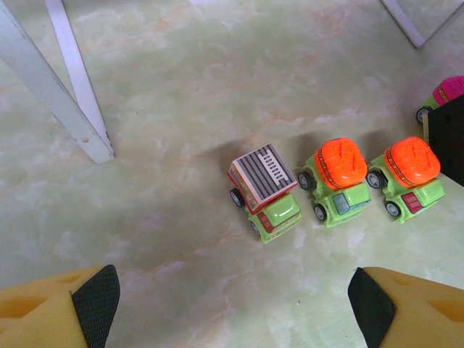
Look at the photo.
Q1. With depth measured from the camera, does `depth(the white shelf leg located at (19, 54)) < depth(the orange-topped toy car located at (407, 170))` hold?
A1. Yes.

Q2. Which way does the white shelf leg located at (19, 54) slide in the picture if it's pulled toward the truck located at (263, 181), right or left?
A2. Right.

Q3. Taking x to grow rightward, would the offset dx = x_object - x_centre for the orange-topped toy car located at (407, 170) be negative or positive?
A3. Positive.

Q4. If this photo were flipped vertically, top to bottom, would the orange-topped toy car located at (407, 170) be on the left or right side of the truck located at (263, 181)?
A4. Right.

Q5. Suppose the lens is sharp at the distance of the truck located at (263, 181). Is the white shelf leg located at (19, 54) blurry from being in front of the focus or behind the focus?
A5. In front of the focus.

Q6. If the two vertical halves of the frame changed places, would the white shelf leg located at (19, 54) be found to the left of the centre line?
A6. No.

